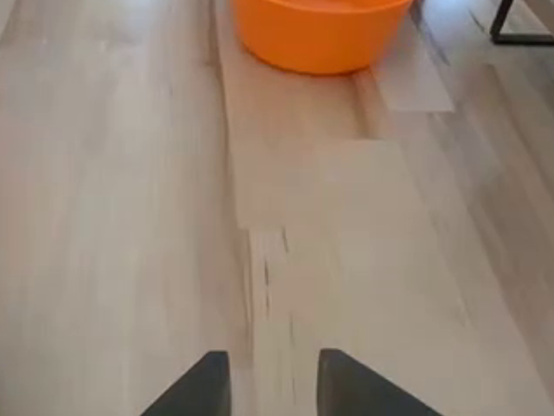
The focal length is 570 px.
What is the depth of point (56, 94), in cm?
31.7
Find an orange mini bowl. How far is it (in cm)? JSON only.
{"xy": [302, 18], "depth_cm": 30.1}
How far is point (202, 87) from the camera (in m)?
0.326
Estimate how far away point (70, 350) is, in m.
0.214
